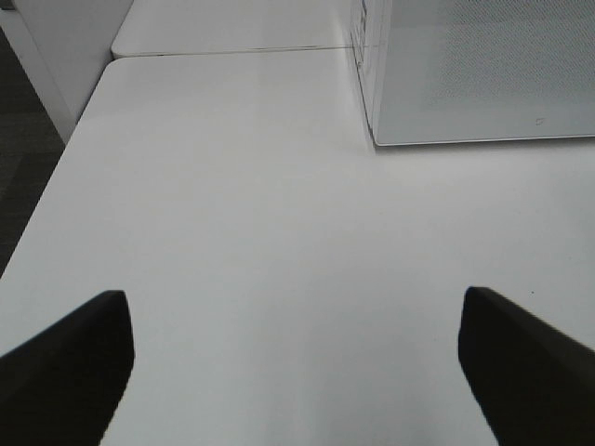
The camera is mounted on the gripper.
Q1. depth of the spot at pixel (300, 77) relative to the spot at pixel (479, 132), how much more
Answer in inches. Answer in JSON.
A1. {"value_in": 5.3}

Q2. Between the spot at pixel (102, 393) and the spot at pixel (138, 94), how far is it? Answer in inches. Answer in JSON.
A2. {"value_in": 22.5}

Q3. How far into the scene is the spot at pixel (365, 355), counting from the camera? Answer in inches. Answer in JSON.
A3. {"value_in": 14.0}

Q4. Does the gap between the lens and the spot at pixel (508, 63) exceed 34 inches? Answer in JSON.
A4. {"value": false}

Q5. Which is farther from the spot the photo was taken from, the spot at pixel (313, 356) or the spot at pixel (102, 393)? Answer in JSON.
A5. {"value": "spot at pixel (313, 356)"}

